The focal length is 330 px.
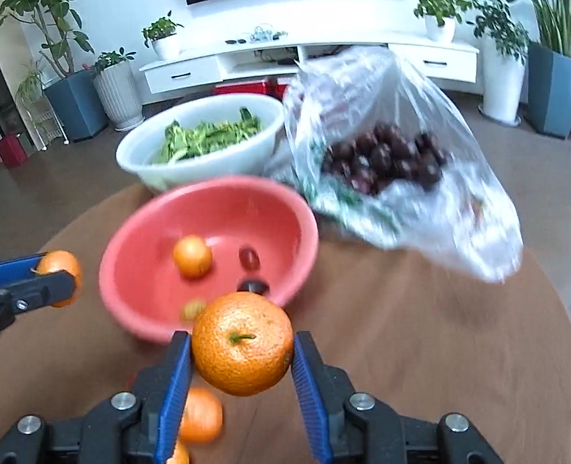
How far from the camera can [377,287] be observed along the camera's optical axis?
287 mm

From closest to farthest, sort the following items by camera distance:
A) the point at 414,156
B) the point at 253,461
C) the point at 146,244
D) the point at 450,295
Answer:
1. the point at 253,461
2. the point at 450,295
3. the point at 146,244
4. the point at 414,156

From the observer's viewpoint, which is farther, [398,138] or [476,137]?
[476,137]

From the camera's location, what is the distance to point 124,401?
0.223ft

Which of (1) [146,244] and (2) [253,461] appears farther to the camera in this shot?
(1) [146,244]

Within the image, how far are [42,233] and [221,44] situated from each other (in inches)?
61.66

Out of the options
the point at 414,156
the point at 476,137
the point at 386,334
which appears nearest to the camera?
the point at 386,334

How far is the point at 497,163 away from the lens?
1.296 m

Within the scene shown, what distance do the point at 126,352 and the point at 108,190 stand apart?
4.820 feet

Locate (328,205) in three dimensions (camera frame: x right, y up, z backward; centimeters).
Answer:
(4.1, 2.6, -30.8)

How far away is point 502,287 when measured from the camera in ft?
0.880

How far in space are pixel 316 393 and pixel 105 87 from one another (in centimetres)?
237.1

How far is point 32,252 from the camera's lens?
1.180 m

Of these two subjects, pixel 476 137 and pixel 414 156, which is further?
pixel 476 137

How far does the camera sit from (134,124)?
82.37 inches

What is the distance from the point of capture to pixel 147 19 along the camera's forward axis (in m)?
1.739

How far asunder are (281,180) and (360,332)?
0.630 feet

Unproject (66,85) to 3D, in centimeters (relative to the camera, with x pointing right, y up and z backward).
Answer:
(-151.6, 110.3, -178.8)

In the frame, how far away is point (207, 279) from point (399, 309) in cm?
18.5

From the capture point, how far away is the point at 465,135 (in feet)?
1.010

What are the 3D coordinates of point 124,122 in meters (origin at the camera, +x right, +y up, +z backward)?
(-1.130, 0.819, -2.051)

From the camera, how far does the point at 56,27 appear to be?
1.654 meters

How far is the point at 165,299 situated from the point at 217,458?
0.162 m
